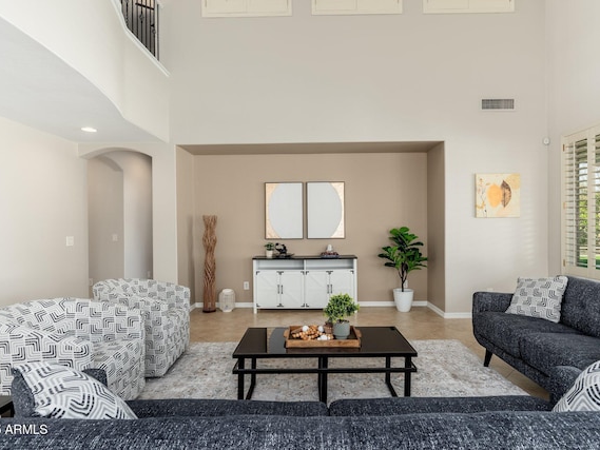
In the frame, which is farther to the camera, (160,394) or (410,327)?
(410,327)

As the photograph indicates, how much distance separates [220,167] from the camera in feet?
20.9

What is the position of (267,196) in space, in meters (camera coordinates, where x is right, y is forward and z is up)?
(-0.52, 6.32, 0.46)

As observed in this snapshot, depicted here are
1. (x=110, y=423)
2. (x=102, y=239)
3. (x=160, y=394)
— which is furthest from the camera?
(x=102, y=239)

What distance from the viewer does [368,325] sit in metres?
5.08

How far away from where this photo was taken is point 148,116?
502 cm

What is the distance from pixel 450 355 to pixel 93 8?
450 cm

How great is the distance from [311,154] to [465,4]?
3.02m

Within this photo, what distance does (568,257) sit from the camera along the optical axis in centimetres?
493

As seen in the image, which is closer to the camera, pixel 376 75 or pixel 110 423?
pixel 110 423

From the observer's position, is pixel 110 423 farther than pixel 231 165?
No

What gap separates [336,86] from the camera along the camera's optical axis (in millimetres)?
5536

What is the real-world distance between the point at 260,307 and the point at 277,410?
4.28 meters

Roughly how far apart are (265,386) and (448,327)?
9.38 ft

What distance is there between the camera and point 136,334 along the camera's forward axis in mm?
2995

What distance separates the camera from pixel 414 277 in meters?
6.33

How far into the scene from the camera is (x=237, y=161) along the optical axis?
6.38 metres

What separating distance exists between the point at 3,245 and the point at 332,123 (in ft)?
13.7

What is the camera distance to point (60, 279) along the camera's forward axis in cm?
512

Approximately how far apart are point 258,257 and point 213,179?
59.7 inches

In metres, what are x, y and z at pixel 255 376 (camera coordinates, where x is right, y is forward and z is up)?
(-0.37, 3.28, -1.27)

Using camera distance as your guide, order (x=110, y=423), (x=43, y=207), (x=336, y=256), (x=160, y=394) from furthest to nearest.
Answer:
(x=336, y=256) > (x=43, y=207) > (x=160, y=394) > (x=110, y=423)

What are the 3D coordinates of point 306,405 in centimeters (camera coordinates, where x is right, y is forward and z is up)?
(3, 182, -84)
